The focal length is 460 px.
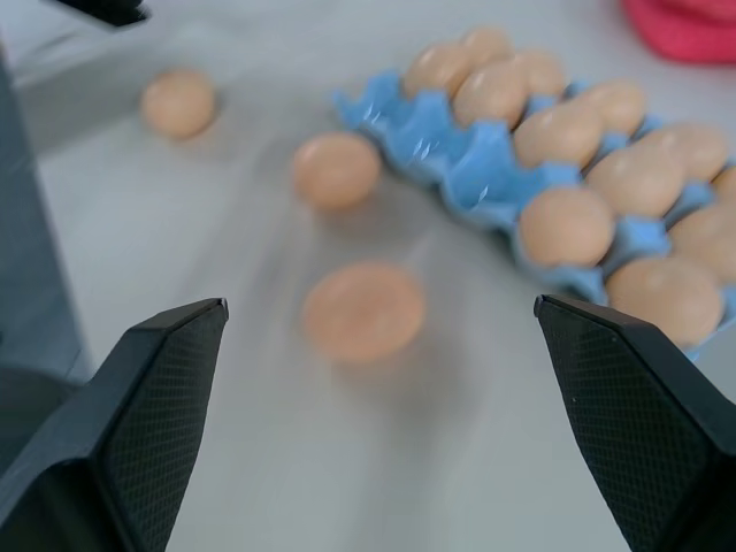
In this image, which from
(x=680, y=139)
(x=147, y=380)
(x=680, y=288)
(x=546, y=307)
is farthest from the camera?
(x=680, y=139)

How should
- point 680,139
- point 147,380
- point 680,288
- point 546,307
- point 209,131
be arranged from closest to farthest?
point 147,380 → point 546,307 → point 680,288 → point 680,139 → point 209,131

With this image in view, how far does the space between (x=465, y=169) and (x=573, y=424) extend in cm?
18.8

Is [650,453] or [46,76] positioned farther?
[46,76]

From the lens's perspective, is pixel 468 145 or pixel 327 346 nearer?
pixel 327 346

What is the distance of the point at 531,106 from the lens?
0.274 metres

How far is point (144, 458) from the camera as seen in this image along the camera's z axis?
0.062 meters

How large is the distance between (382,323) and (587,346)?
10.8 centimetres

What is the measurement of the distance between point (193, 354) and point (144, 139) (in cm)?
27.0

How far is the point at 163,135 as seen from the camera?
0.306 meters

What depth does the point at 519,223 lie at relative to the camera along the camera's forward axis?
0.213m

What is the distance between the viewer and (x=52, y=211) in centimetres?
25.7

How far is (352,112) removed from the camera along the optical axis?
291 millimetres

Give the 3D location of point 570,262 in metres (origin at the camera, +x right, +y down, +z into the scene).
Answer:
(0.094, -0.006, 0.205)

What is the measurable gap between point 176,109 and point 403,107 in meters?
0.145

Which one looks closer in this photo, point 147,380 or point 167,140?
point 147,380

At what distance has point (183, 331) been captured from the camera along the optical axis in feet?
0.255

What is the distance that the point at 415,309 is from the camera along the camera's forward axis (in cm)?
18.3

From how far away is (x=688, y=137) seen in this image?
0.243 metres

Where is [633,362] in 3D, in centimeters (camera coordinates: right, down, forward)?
(4.1, 1.3, 6.8)

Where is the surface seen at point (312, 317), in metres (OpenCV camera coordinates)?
(-0.021, 0.017, 0.187)

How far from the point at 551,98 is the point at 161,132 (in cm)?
24.9

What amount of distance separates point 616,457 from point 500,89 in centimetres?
24.4
